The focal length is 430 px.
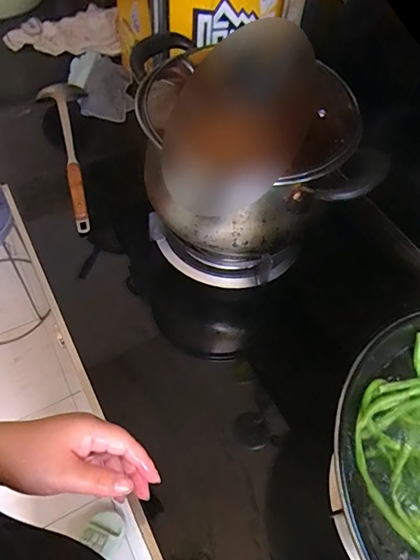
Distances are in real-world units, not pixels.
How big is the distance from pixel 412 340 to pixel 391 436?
9.8 centimetres

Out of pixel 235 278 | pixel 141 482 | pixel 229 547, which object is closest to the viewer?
pixel 141 482

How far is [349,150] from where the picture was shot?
45.8 cm

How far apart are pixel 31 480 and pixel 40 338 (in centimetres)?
118.3

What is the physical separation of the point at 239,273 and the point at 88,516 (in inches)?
34.82

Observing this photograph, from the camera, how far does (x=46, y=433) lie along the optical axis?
1.060ft

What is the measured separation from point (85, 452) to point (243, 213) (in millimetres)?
284

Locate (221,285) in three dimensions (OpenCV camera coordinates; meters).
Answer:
(0.016, 0.007, 0.609)

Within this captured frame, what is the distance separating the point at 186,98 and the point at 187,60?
0.176 feet

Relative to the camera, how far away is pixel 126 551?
1066mm

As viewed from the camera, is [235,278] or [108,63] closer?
[235,278]

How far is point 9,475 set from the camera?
1.000 feet

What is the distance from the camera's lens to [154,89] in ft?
1.829

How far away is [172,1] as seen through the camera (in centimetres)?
65.8

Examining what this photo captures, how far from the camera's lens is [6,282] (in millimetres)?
1494

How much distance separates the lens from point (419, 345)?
0.425m

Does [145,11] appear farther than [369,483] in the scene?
Yes

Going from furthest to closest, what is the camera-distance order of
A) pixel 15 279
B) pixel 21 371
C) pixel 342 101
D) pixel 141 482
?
pixel 15 279, pixel 21 371, pixel 342 101, pixel 141 482

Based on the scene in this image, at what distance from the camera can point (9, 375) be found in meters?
1.356

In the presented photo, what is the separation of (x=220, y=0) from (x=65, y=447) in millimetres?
724

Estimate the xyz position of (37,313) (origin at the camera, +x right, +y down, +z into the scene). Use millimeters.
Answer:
(-577, 111, 1423)

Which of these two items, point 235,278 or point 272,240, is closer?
point 272,240

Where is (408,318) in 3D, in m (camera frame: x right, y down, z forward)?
(0.195, 0.038, 0.417)
